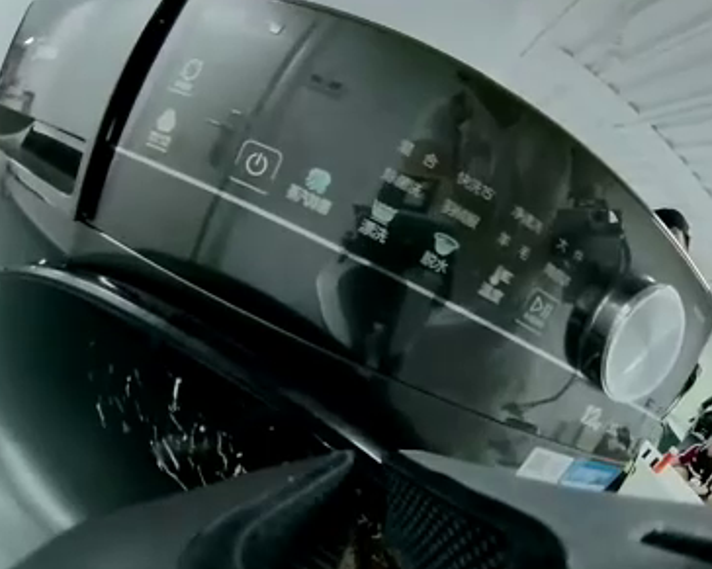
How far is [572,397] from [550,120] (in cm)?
14.3

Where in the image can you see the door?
(133,401)

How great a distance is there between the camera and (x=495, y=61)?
10.6cm

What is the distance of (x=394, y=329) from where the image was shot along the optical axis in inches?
5.08

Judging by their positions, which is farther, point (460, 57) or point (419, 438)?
point (419, 438)

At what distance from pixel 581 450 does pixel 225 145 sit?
0.259 meters

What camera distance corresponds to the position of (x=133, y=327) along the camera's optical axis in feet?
0.389

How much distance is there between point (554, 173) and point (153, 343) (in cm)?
19.5

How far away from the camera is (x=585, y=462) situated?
0.142 m

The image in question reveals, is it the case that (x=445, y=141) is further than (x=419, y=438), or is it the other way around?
(x=419, y=438)

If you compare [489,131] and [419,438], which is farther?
[419,438]

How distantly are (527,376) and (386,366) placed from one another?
73 mm

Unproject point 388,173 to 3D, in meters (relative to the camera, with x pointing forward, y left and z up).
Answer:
(0.116, -0.013, 0.045)

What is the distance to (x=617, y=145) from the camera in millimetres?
109

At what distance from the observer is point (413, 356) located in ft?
0.431

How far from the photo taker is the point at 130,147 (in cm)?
11.9

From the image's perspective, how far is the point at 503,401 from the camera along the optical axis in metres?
0.134

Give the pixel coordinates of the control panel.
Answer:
(390,227)

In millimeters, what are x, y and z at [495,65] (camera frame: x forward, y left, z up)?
(106, -59, 97)
